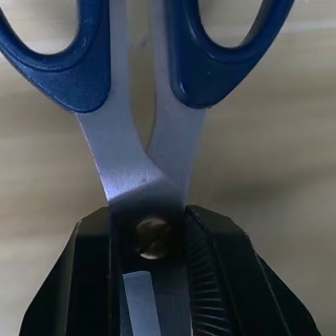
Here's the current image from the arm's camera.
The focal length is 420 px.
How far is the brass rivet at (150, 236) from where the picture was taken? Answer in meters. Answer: 0.093
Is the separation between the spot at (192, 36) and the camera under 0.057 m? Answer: no
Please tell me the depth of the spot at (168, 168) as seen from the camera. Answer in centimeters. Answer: 9.3
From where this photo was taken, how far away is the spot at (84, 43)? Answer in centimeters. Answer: 8.2
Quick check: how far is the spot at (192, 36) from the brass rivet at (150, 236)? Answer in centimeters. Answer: 4.3
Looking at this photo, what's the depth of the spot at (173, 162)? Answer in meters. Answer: 0.093
